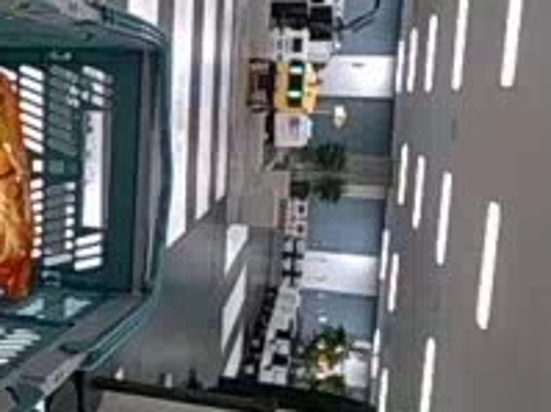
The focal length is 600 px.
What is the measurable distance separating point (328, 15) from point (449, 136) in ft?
7.363

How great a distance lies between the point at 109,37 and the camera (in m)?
0.423

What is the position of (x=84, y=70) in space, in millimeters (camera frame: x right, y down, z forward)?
(-159, -114, 479)

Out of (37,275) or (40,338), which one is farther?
(37,275)

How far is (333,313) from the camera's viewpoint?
1005.9 cm

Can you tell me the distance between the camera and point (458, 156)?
771.6 centimetres

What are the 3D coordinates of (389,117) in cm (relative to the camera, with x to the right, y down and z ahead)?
(170.5, -139.2, 980.1)

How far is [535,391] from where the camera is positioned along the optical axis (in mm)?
5224

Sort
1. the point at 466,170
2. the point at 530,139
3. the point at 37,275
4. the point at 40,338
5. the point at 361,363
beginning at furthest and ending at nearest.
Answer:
the point at 361,363
the point at 466,170
the point at 530,139
the point at 37,275
the point at 40,338

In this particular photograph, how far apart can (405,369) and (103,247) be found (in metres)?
9.121

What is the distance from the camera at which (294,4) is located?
23.416ft

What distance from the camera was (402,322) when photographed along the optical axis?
928.1 centimetres

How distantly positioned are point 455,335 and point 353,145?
11.404ft

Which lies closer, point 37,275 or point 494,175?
point 37,275

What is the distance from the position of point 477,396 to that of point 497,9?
4077 mm

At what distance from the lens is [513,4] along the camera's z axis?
20.705 ft

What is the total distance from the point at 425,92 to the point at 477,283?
3157 mm

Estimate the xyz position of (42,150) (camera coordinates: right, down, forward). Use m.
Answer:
(-0.196, -0.047, 0.483)

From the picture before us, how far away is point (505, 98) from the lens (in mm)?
6482

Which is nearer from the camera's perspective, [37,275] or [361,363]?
[37,275]

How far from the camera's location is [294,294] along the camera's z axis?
989.8 cm

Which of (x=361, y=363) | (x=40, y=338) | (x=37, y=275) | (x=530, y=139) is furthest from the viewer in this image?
(x=361, y=363)

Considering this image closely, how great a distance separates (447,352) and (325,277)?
2.973 metres
